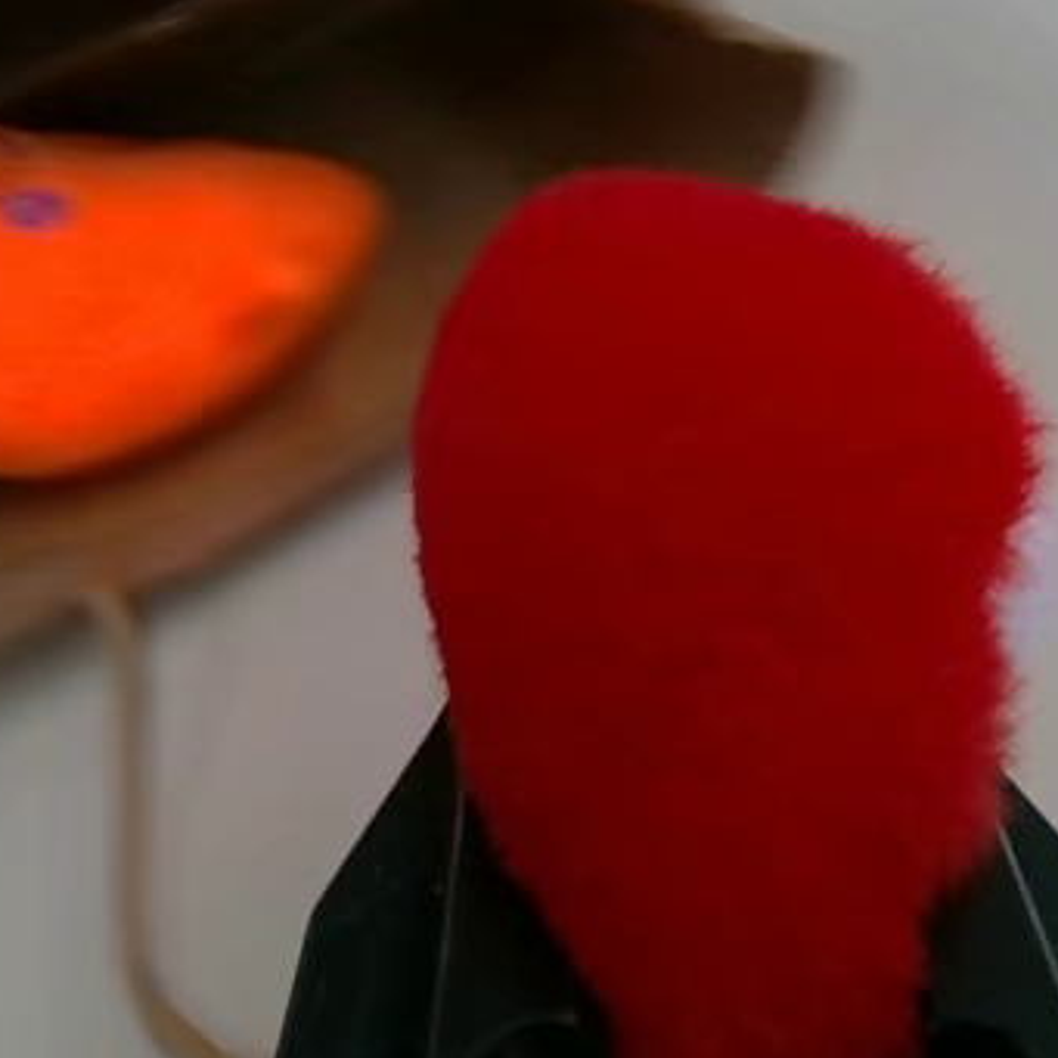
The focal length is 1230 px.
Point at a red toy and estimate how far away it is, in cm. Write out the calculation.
Pixel: (727, 463)
Edges: (454, 708), (993, 769)
Apparent size = √((993 − 454)² + (769 − 708)²) = 542 px
Real size ≈ 2.9 cm
Depth = focal length × real size / apparent size = 1230 × 2.9 / 542 = 6.6 cm
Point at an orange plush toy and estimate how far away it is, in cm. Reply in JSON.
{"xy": [10, 302], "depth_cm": 18.2}
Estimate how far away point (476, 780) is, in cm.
6.9
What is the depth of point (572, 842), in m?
0.06
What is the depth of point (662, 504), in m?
0.06
